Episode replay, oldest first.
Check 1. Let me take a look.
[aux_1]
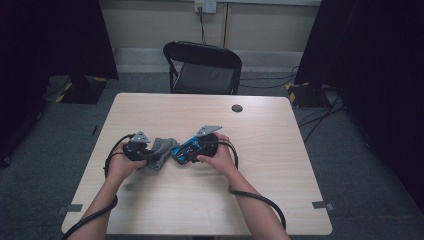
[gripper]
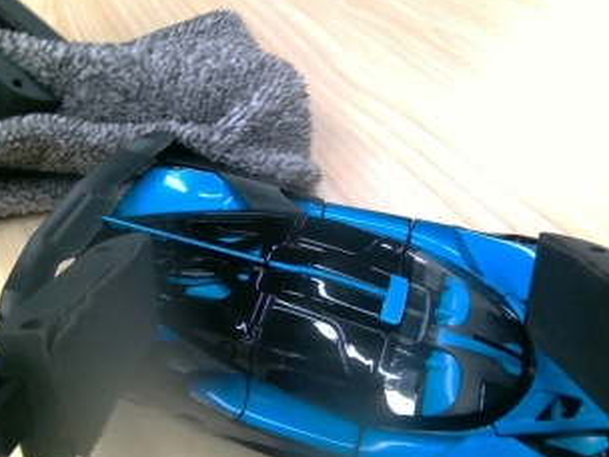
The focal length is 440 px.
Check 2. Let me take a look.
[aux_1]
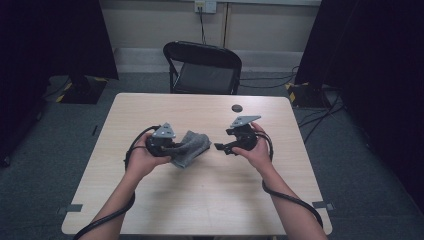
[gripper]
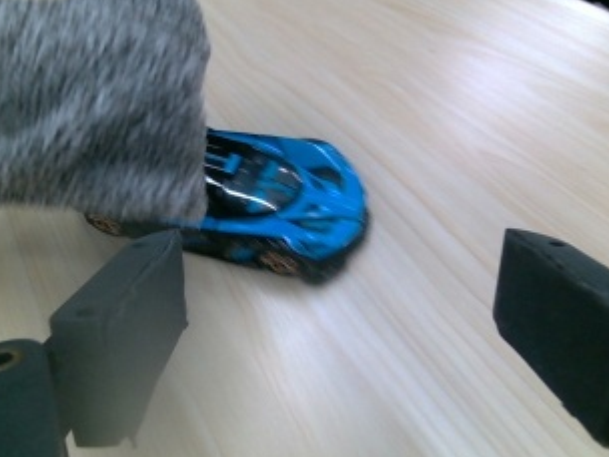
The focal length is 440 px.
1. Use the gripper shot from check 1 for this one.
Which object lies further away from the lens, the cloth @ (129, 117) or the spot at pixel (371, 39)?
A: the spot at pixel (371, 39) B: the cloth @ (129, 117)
A
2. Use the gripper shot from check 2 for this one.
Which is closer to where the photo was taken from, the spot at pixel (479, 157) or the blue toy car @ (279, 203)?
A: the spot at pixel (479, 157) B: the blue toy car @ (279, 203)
B
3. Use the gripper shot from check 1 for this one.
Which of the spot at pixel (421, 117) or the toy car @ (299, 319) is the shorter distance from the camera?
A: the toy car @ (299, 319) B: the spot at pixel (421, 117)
A
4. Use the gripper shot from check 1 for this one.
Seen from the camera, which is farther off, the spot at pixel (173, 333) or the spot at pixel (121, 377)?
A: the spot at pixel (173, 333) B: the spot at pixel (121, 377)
A
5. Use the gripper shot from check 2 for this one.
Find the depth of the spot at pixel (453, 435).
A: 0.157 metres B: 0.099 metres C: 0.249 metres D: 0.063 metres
A
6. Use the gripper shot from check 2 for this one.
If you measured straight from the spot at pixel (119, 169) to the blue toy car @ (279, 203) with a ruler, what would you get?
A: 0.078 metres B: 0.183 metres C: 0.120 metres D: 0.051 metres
A
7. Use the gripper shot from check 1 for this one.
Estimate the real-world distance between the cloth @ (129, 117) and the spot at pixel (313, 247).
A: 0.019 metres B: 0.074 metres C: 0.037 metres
B
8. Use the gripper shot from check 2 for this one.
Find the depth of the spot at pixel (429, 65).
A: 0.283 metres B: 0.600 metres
A
